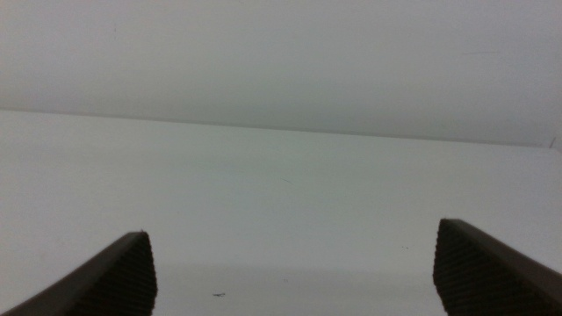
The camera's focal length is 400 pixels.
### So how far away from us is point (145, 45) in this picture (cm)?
59.8 centimeters, roughly.

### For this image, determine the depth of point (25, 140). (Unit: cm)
49.2 centimeters, roughly.

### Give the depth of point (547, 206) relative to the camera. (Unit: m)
That's 0.518 meters.

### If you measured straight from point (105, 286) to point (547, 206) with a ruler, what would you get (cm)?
That's roughly 57.7 centimeters.

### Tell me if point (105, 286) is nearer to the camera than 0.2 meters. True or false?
true

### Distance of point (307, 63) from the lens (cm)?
Point (307, 63) sits about 61.7 centimeters away.

